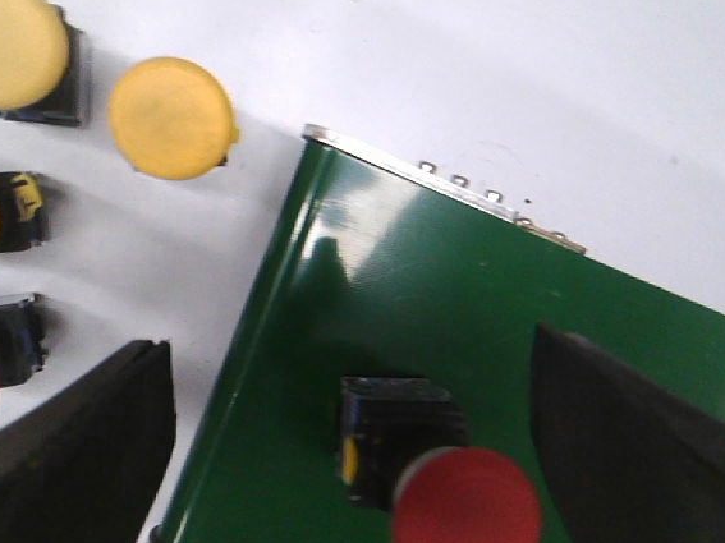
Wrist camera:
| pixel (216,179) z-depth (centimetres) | 27.2 |
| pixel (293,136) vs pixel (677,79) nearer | pixel (293,136) |
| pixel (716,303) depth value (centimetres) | 34.5 |
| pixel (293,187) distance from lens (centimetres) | 21.9 |
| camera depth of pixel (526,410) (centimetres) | 24.5 |
